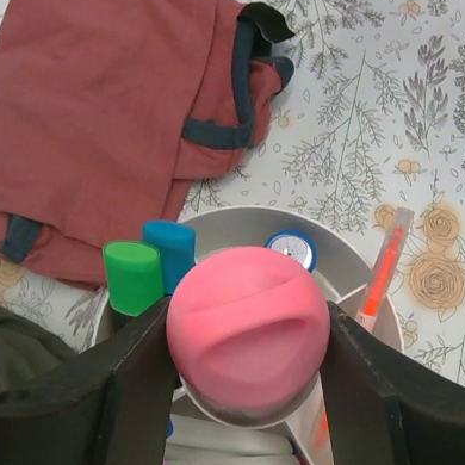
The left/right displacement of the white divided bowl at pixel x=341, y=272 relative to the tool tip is 4.9cm right.
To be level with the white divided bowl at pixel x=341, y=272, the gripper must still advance 7.3cm.
